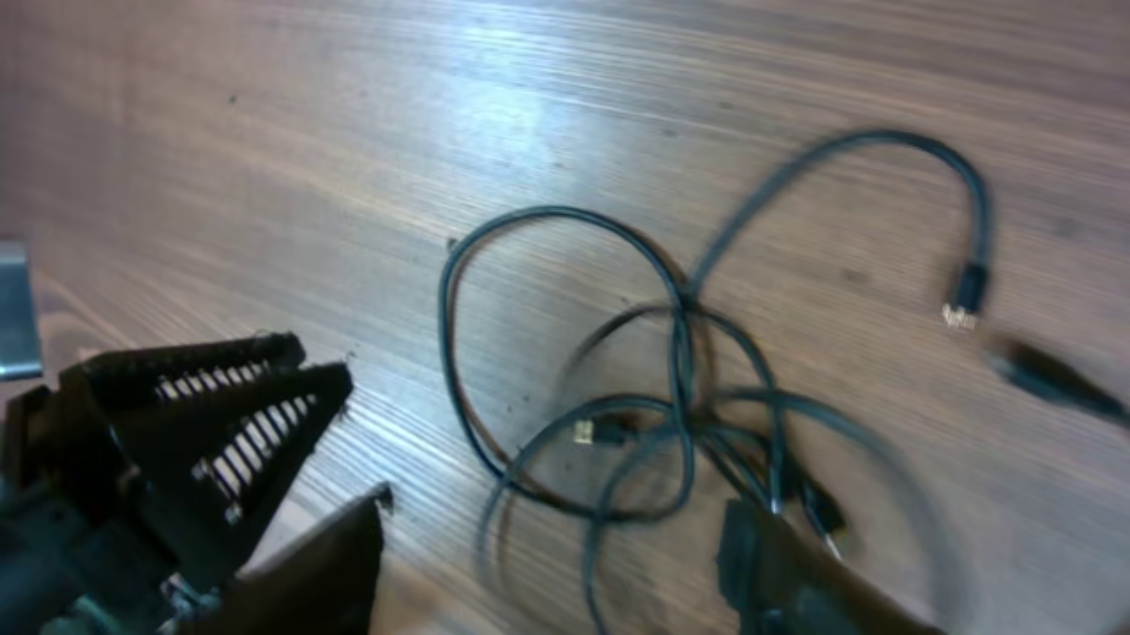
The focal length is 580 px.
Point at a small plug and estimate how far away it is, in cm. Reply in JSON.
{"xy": [963, 307], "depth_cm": 25.8}
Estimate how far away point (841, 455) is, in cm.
29.0
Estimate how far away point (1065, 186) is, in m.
0.24
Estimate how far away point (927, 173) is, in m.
0.26
